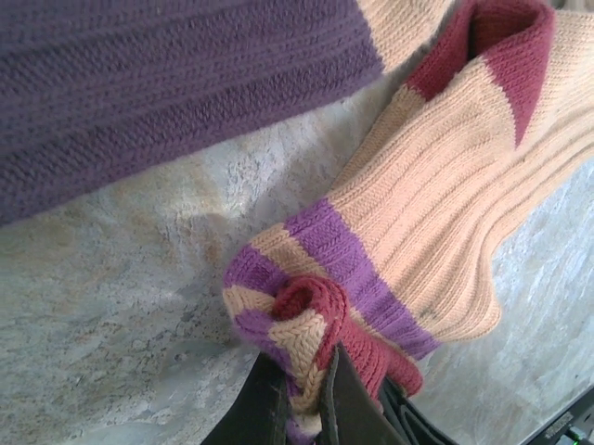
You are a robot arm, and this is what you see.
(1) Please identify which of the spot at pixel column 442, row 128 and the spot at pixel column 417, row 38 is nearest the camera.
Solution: spot at pixel column 417, row 38
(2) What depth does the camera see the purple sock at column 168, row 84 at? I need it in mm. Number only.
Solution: 61
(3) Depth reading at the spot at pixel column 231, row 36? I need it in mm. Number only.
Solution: 64
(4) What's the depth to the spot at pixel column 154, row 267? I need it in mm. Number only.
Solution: 83
